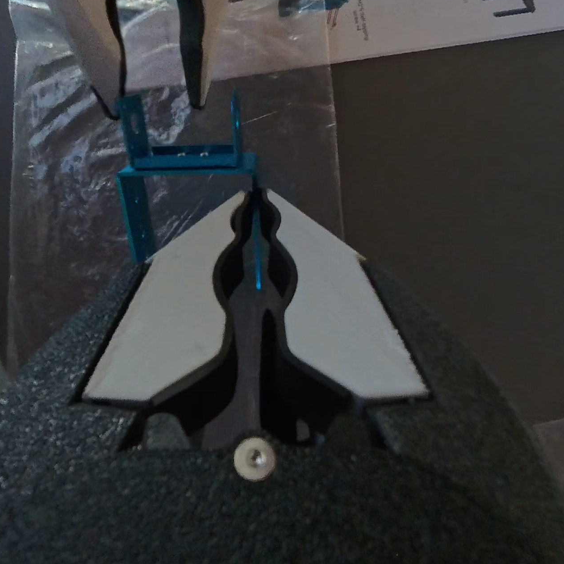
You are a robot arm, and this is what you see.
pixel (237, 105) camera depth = 14.8 cm.
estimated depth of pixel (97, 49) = 11.3 cm.
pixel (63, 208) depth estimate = 18.1 cm.
